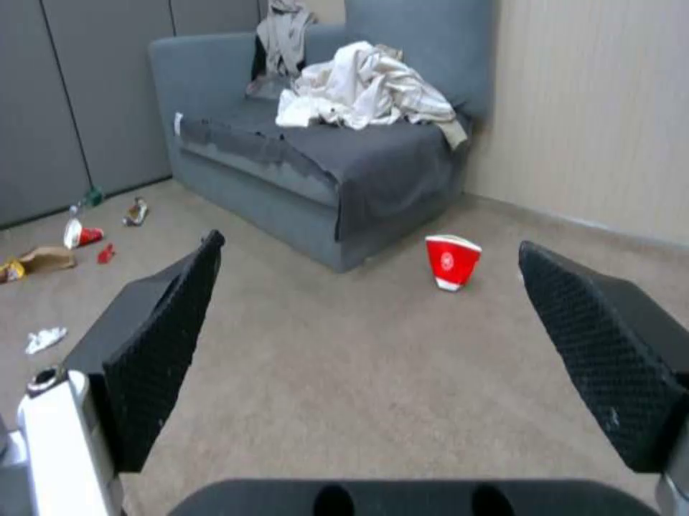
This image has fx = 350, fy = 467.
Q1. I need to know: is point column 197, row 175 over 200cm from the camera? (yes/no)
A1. No.

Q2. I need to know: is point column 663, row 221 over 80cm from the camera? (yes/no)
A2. Yes.

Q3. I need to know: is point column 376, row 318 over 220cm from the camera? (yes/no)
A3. No.

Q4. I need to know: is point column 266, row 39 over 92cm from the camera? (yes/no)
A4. Yes.

